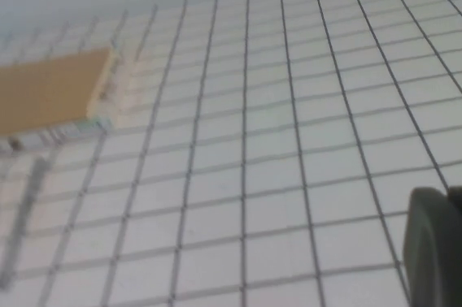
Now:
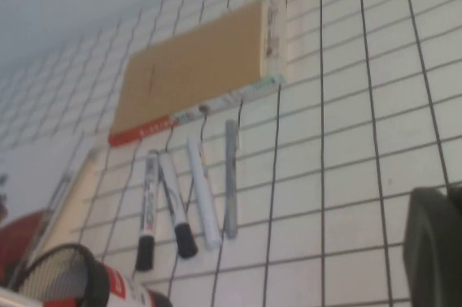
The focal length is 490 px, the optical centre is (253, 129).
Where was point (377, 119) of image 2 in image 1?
[193, 173]
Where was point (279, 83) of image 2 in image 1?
[105, 128]
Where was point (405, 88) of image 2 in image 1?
[225, 148]
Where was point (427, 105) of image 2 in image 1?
[240, 166]
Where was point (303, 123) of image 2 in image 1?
[119, 170]
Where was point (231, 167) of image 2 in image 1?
[25, 208]
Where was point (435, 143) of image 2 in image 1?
[240, 199]
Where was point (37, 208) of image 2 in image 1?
out of view
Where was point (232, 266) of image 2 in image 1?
out of view
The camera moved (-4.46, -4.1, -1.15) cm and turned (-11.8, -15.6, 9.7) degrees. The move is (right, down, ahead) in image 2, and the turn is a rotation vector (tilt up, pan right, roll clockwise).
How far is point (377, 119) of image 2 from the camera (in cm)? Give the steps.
Match in image 1: (193, 173)
Lens distortion: small
Corrected for the turn = (193, 173) rotated by (11.8, 15.6, -9.7) degrees = (327, 70)
Shift in x = 327 - 377 = -50 px
Pixels from centre = 327 - 253 = 74 px
Depth = (focal length · move right - pixels from centre · move ahead) / shift = (490 · (-4.46) - 74 · (-1.15)) / (-50) = (-2185.4 - (-85.1)) / (-50) = -2100.3 / (-50) = 42.0 cm
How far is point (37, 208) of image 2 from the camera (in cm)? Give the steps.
Match in image 1: out of view, so can't triangulate
Depth by eye ≈ 55.0 cm
